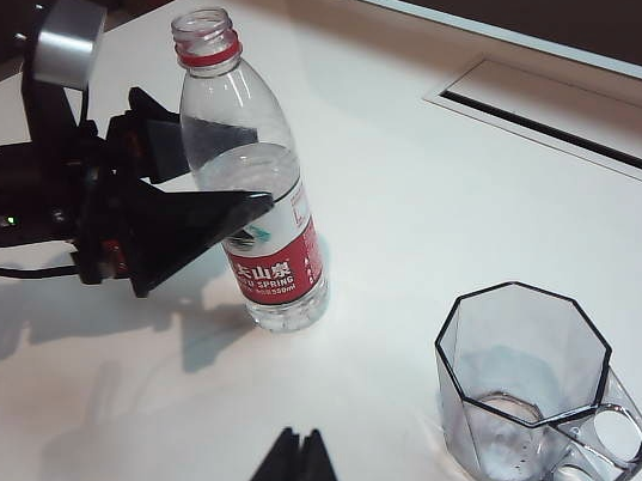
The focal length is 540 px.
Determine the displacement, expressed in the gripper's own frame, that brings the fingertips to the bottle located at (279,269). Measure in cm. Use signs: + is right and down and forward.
[-4.4, 11.6, 22.4]
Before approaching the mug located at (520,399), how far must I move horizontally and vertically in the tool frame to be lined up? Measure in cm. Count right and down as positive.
[11.3, 19.1]
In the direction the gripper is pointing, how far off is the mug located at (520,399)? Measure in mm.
189
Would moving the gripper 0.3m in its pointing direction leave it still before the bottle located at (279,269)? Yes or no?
no
